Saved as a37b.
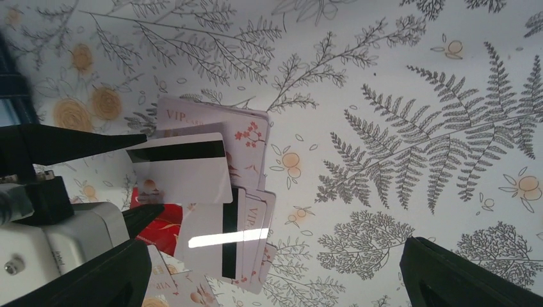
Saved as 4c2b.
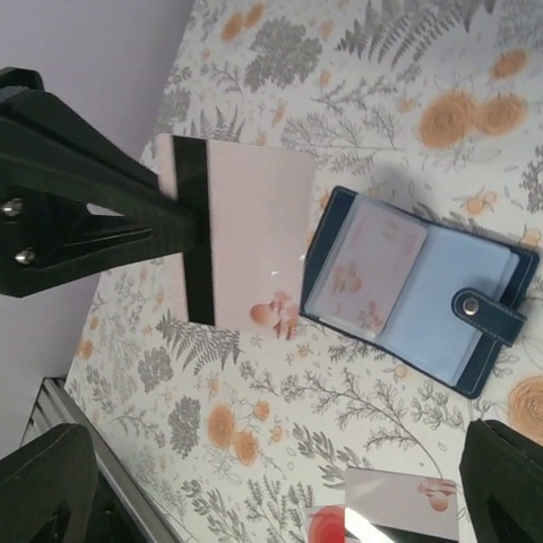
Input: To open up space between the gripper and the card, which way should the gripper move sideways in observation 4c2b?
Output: Left.
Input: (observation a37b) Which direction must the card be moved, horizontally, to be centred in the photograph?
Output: Right.
